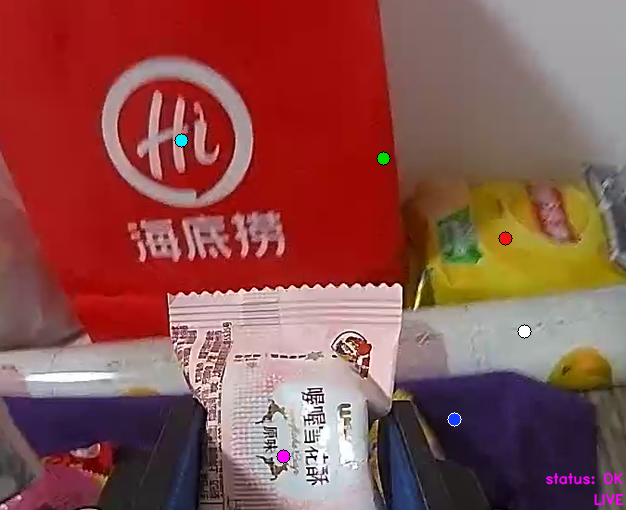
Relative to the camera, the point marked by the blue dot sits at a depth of 27.7 centimeters.
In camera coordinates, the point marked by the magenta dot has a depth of 10.2 centimeters.
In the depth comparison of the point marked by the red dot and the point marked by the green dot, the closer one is the point marked by the green dot.
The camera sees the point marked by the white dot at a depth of 29.5 centimeters.
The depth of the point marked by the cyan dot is 28.9 centimeters.
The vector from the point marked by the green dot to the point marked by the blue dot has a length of 13.7 centimeters.
